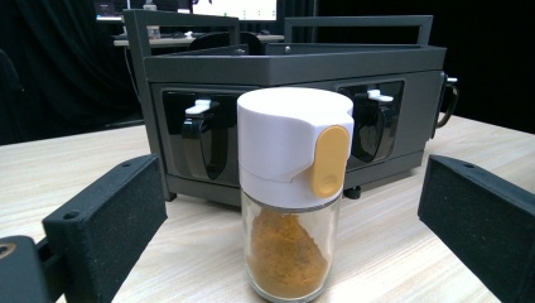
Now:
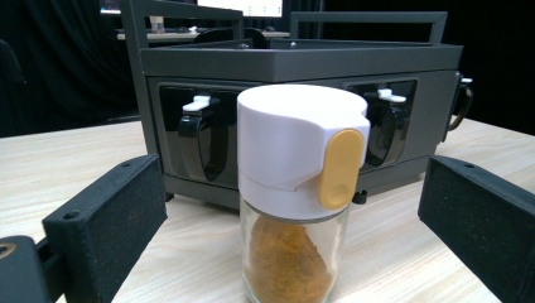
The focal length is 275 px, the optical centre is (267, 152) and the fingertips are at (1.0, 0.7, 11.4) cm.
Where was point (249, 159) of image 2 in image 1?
[248, 155]
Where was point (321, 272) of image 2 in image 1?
[317, 259]
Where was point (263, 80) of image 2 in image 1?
[259, 83]
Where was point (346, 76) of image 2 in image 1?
[337, 78]
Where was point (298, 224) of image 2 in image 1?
[294, 212]
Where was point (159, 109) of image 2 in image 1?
[162, 113]
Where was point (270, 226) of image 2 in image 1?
[271, 215]
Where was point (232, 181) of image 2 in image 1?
[233, 178]
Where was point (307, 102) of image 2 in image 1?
[301, 103]
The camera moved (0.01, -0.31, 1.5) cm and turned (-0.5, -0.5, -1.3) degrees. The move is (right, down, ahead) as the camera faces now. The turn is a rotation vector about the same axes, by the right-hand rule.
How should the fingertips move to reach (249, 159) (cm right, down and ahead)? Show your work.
Same point in image 1: (248, 155)
Lens distortion: small
Corrected for the turn = (248, 155) rotated by (0.5, 0.5, 1.3) degrees = (250, 152)
Disparity in y = 152 - 159 = -7 px, too small to triangulate
Estimated depth ≈ 13.2 cm
Right of the camera = (x - centre x) · depth / focal length = (249 - 267) · 13.2 / 275 = -0.9 cm
Down from the camera = (y - centre y) · depth / focal length = (159 - 152) · 13.2 / 275 = 0.3 cm
From the fingertips = (right, down, depth) - fingertips = (-0.9, 0.3, 13.2) - (1.0, 0.7, 11.4) = (-1.9, -0.4, 1.8) cm
Is that point where the fingertips would close? no
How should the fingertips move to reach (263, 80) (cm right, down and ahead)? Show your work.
Same point in image 1: (259, 83)
Lens distortion: small
Corrected for the turn = (259, 83) rotated by (0.5, 0.5, 1.3) degrees = (263, 80)
Disparity in x = 263 - 263 = 0 px, too small to triangulate
Estimated depth ≈ 20.0 cm
Right of the camera = (x - centre x) · depth / focal length = (263 - 267) · 20.0 / 275 = -0.3 cm
Down from the camera = (y - centre y) · depth / focal length = (80 - 152) · 20.0 / 275 = -5.2 cm
From the fingertips = (right, down, depth) - fingertips = (-0.3, -5.2, 20.0) - (1.0, 0.7, 11.4) = (-1.3, -5.9, 8.6) cm
Is that point where the fingertips would close? no
